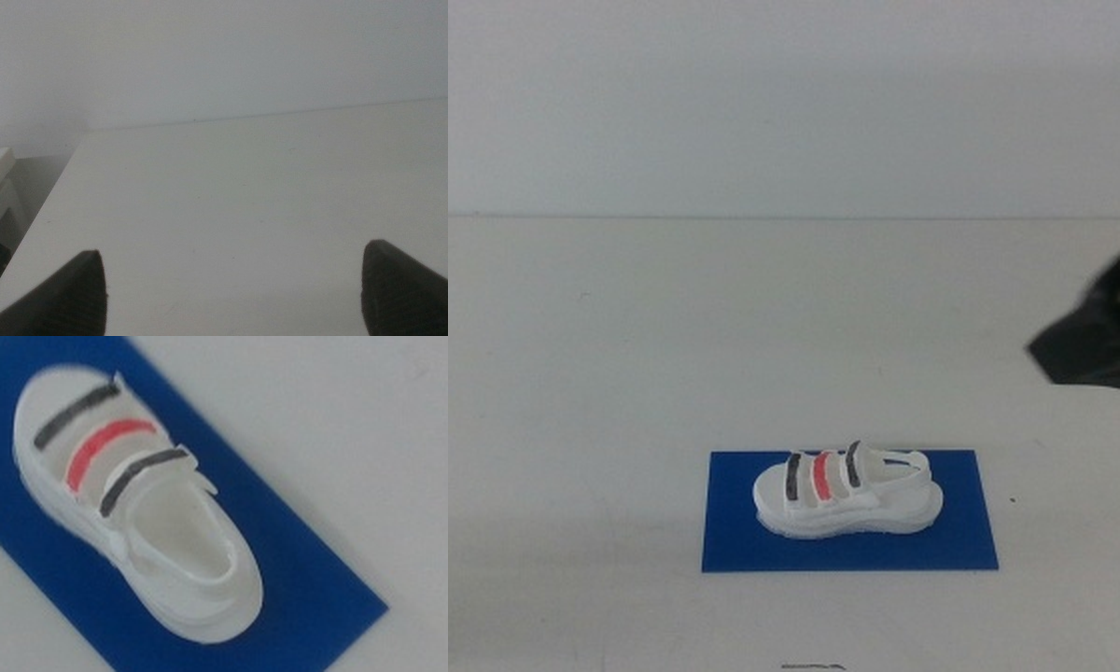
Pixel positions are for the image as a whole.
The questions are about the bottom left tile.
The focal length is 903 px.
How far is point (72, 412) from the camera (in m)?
0.341
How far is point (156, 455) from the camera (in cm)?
33.7
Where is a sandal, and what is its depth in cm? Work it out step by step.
Position in the image: (140, 508)
Edges: (26, 384), (249, 624)
Apparent size = √((249 − 26)² + (624 − 384)²) = 328 px
Real size ≈ 12.9 cm
Depth = focal length × real size ÷ apparent size = 903 × 12.9 ÷ 328 = 35.5 cm
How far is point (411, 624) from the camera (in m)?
0.374
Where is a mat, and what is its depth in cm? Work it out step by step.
Position in the image: (311, 636)
Edges: (50, 599), (223, 438)
Apparent size = √((223 − 50)² + (599 − 438)²) = 236 px
Real size ≈ 9.9 cm
Depth = focal length × real size ÷ apparent size = 903 × 9.9 ÷ 236 = 37.9 cm
